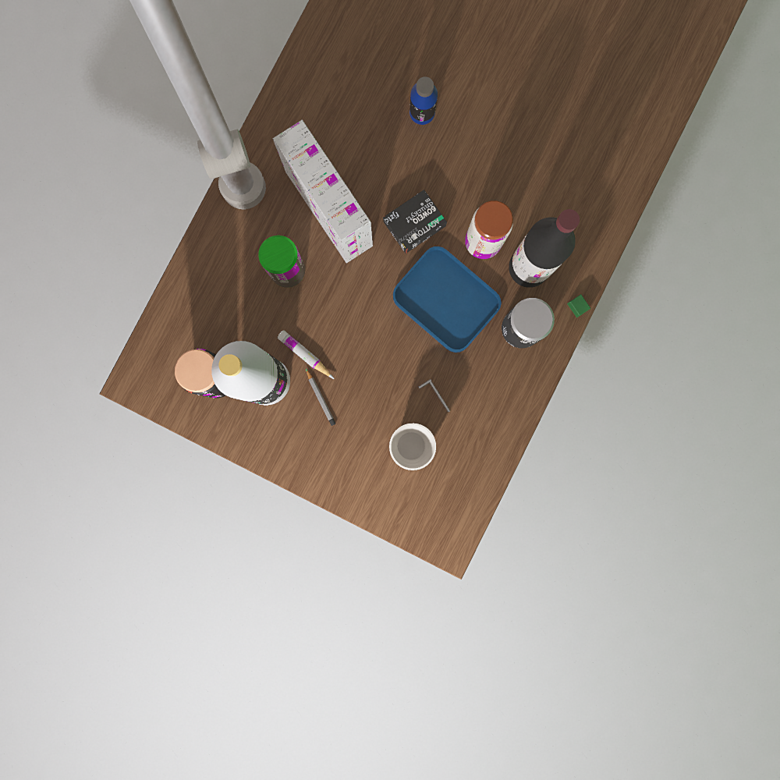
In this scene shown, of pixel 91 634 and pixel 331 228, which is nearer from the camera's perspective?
pixel 331 228

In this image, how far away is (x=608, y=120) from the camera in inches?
54.07

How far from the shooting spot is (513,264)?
1.306 m

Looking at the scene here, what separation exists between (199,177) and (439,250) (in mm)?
928

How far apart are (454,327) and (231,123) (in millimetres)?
1042

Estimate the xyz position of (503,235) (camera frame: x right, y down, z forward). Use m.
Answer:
(0.188, -0.257, 1.218)

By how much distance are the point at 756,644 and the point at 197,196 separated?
1.889 m

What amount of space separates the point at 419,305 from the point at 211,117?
18.94 inches

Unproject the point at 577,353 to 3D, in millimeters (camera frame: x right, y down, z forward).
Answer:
(499, -97, 1953)

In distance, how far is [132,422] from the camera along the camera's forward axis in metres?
1.940

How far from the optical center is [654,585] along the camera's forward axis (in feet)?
6.287

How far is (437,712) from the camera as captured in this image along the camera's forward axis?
1.896 meters

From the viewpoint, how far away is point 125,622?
190.8 centimetres

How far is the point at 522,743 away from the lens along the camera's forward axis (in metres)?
1.891

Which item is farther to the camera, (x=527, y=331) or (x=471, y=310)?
(x=471, y=310)

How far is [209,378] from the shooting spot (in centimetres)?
119.2

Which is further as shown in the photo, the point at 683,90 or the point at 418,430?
the point at 683,90
